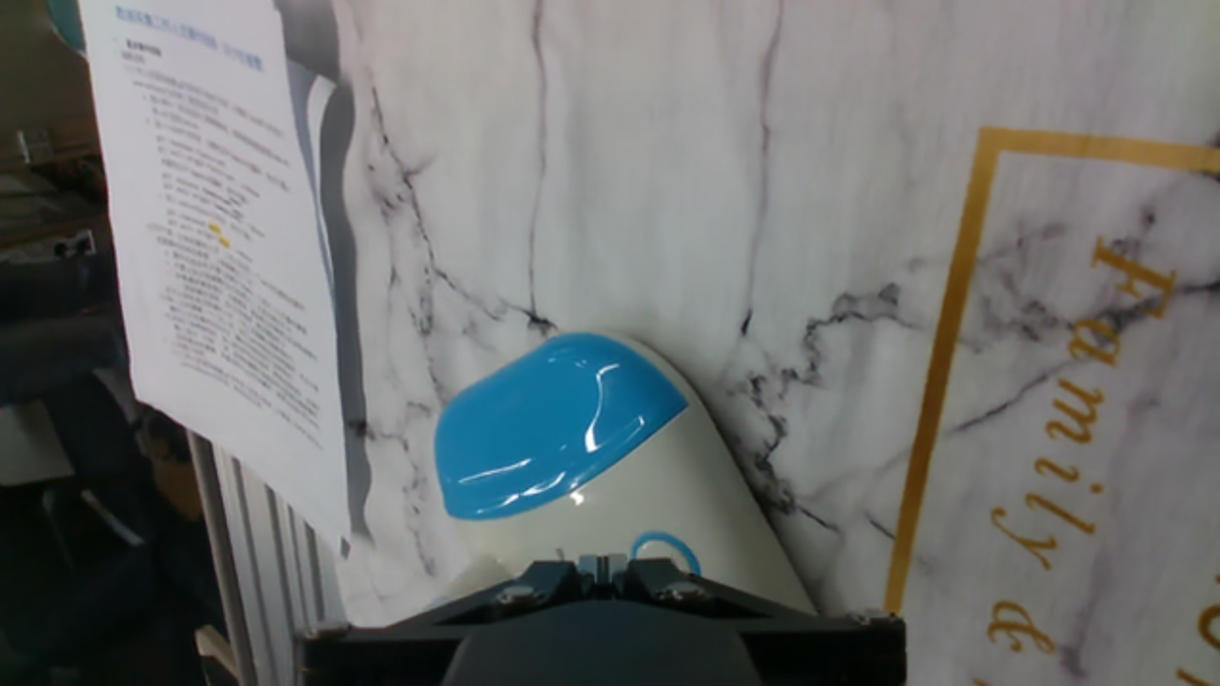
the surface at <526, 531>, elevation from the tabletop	3.4 cm
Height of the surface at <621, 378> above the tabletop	2.0 cm
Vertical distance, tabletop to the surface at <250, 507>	0.0 cm
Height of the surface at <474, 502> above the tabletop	3.4 cm
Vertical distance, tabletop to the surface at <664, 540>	3.0 cm
